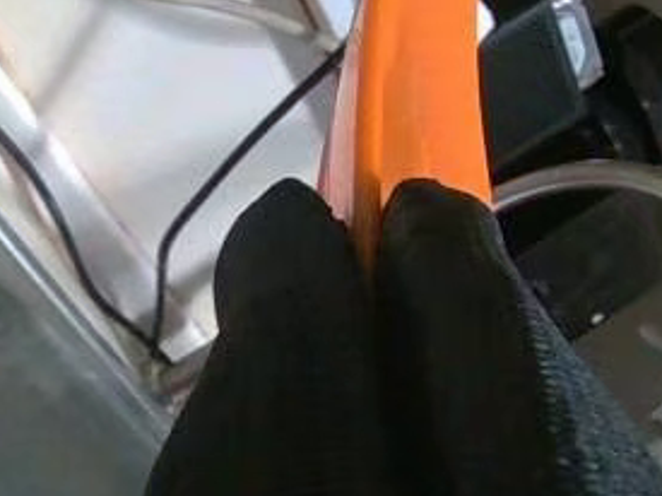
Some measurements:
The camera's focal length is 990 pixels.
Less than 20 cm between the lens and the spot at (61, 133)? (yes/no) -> no
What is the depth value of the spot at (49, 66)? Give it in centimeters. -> 51.5 cm
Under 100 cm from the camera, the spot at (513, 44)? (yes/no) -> yes
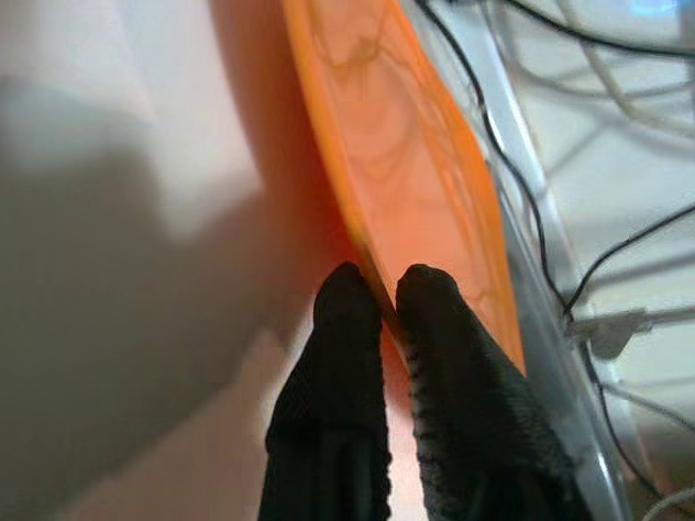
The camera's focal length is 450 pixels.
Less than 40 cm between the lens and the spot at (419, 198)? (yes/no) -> yes
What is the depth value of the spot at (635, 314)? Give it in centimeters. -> 48.4 cm
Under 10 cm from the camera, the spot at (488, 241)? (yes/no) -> no
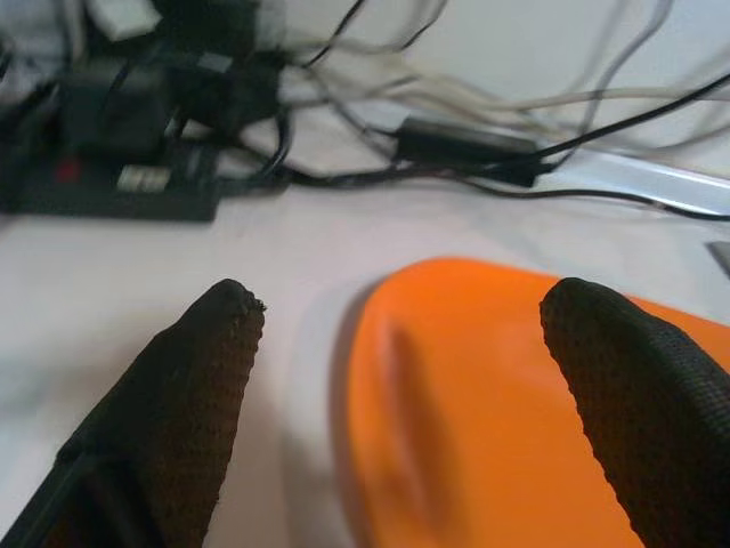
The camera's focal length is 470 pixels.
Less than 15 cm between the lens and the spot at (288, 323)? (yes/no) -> no
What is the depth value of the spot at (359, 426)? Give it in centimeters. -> 15.8 cm
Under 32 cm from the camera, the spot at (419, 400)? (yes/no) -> yes
